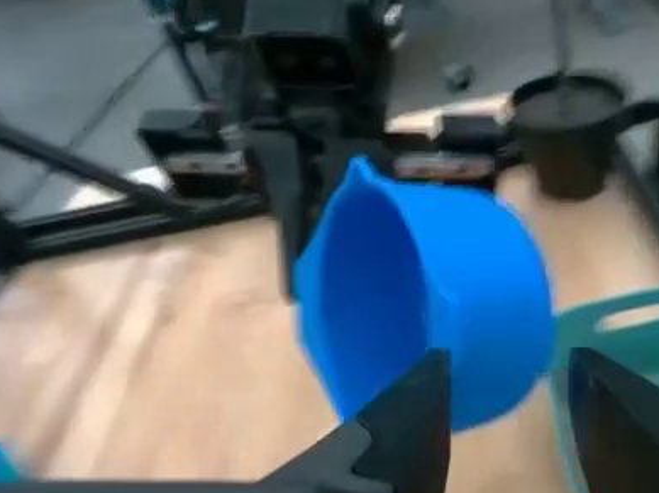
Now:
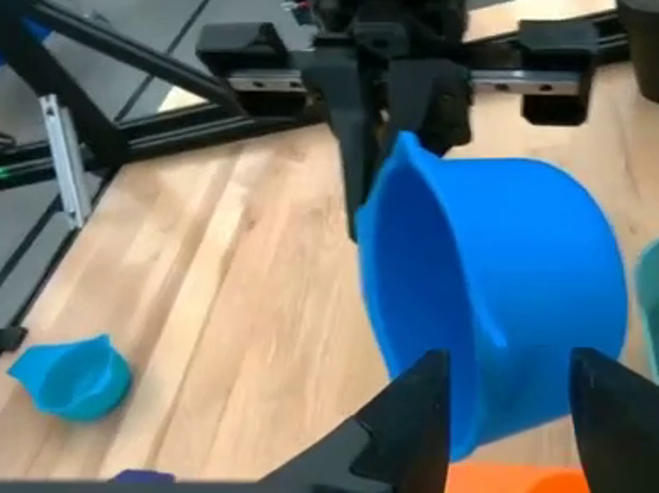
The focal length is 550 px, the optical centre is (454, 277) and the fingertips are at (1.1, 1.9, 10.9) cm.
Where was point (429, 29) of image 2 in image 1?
[357, 117]
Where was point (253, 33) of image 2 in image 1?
[193, 117]
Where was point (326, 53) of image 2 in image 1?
[263, 136]
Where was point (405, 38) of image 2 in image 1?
[338, 122]
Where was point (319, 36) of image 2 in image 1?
[254, 124]
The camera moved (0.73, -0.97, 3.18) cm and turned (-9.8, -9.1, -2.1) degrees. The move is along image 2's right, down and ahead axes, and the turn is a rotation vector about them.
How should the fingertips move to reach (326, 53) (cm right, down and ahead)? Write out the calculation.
Match in image 1: (263, 136)
Lens distortion: small
Without the rotation = (263, 136) rotated by (9.8, 9.1, 2.1) degrees = (355, 33)
Disparity in x = 355 - 326 = 29 px
Pixels from centre = 355 - 454 = -99 px
Depth = (focal length * move right - pixels from centre * move ahead) / disparity = (550 * 0.73 - (-99) * 3.18) / 29 = (401.5 - (-314.82)) / 29 = 716.32 / 29 = 24.7 cm
Right of the camera = (x - centre x) * depth / focal length = (326 - 454) * 24.7 / 550 = -5.7 cm
Down from the camera = (y - centre y) * depth / focal length = (53 - 277) * 24.7 / 550 = -10.1 cm
Offset = (right, down, depth) - fingertips = (-5.7, -10.1, 24.7) - (1.1, 1.9, 10.9) = (-6.8, -12.0, 13.8) cm
Would the fingertips close on that exact spot? no
